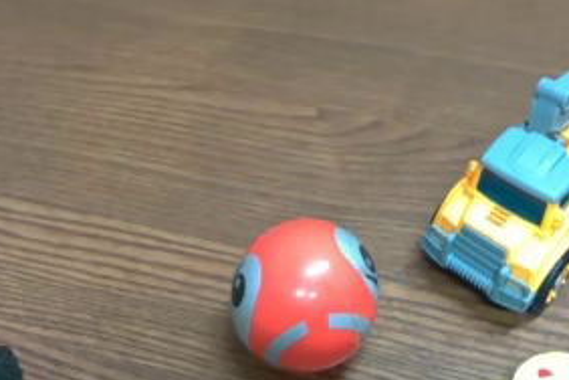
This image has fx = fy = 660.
Which side of the yellow truck is the inner side, facing the red ball, in the image, right or left?
=> left
From the camera's view, which side of the yellow truck should I push, left or right, to slide it toward the red ball?
=> right
